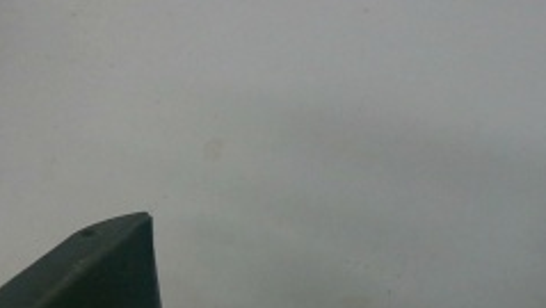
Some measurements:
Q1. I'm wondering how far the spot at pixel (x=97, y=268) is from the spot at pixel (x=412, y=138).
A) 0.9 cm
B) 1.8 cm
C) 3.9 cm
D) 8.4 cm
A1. D

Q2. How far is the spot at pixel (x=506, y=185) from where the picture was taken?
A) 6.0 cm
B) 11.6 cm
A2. B

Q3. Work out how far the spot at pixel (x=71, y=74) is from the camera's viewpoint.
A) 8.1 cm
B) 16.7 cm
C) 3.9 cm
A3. B

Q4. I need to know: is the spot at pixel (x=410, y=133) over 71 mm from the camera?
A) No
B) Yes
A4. B

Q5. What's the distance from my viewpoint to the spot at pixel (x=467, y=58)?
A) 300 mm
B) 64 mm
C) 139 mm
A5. C

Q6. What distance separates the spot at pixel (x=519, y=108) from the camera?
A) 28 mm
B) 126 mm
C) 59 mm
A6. B

